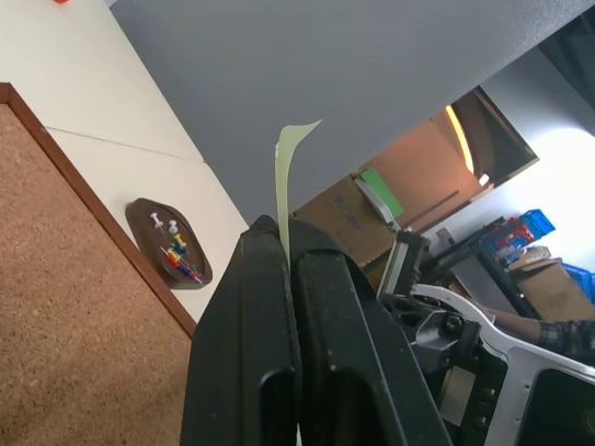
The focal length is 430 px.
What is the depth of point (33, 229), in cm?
24.5
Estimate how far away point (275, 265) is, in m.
0.072
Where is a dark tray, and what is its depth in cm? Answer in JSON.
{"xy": [150, 239], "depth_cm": 35.7}
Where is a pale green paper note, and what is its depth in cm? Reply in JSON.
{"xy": [292, 135], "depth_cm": 11.4}
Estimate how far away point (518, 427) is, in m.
0.142
